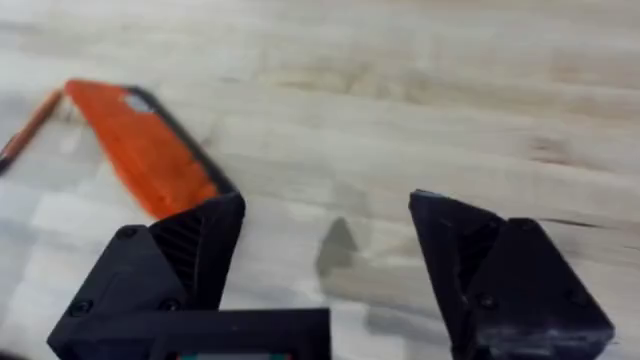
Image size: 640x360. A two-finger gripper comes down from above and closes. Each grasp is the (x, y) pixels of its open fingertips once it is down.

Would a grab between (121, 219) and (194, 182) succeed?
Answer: No

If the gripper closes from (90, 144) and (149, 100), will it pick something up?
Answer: Yes

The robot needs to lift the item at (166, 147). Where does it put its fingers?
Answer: [[98, 157], [167, 119]]

